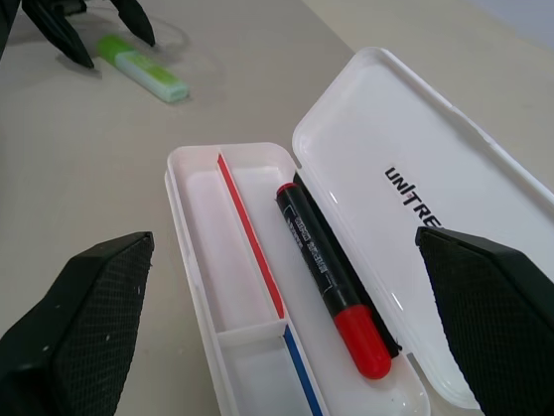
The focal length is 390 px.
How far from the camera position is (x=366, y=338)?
0.621 feet

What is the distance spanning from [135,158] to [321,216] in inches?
5.48

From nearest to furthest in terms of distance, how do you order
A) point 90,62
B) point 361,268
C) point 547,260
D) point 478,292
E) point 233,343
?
point 478,292 < point 547,260 < point 233,343 < point 361,268 < point 90,62

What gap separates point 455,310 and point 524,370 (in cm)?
2.1

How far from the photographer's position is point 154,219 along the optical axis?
240 millimetres

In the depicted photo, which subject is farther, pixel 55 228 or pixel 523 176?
pixel 55 228

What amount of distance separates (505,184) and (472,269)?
11.4 centimetres

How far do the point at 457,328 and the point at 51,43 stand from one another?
391 millimetres

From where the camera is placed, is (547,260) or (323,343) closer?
(547,260)

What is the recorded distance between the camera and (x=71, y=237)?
22.0 centimetres

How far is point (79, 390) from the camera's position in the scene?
0.06 meters

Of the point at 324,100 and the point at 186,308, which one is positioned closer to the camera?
the point at 186,308

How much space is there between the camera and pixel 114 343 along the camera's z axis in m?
0.07

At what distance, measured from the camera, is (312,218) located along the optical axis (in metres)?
0.23

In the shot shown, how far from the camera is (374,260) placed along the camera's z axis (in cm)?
21.9

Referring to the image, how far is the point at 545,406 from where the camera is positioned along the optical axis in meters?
0.06

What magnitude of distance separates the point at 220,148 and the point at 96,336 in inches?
8.23

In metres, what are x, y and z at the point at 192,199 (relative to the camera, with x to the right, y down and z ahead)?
(-0.054, -0.006, 0.249)

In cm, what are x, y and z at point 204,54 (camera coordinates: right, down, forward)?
(-7.6, -16.0, 40.6)

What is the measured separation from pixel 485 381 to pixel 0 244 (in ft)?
0.77

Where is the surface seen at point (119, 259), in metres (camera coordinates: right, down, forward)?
(-0.032, 0.010, 0.078)

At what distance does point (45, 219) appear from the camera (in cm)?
22.5

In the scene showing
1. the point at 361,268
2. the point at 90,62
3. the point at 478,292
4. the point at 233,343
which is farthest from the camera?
the point at 90,62
